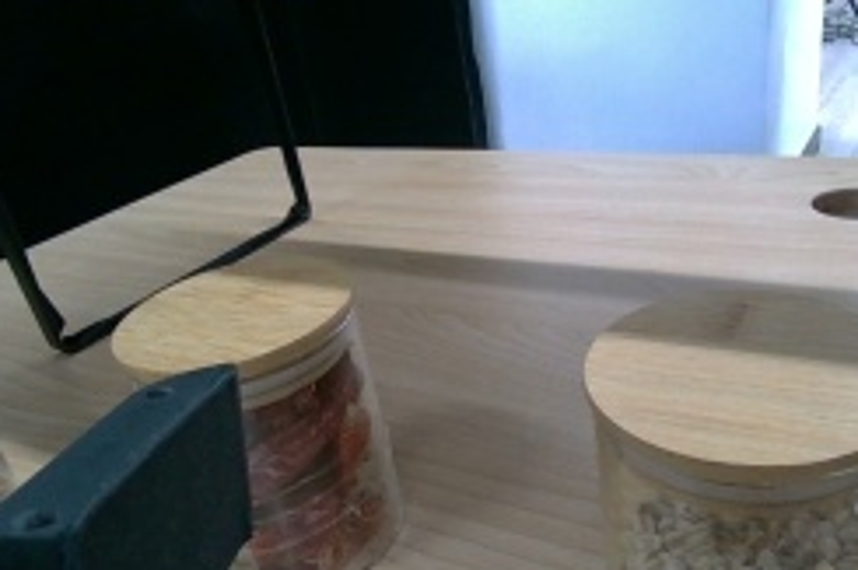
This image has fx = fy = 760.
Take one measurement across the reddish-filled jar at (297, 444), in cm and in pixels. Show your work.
Real size: about 10.3 cm
Edge pixels: (204, 273), (365, 568)
Size in the image = sqrt((365 - 204)^2 + (568 - 273)^2) = 336 px
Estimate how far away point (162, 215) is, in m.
0.60
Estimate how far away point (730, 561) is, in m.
0.15
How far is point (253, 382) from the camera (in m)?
0.20
